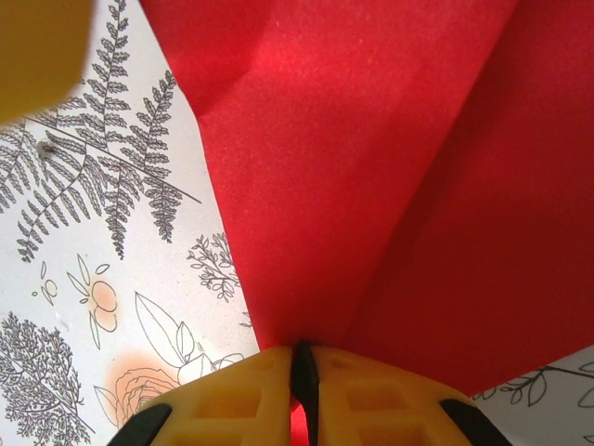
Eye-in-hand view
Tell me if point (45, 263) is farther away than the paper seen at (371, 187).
yep
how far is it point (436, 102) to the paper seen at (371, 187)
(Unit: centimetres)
about 2.0 centimetres
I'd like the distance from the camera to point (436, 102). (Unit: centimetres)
about 6.8 centimetres
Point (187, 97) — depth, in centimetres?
about 8.8 centimetres
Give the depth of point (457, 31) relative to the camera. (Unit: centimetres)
about 6.4 centimetres
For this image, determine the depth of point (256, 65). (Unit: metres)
about 0.079 metres
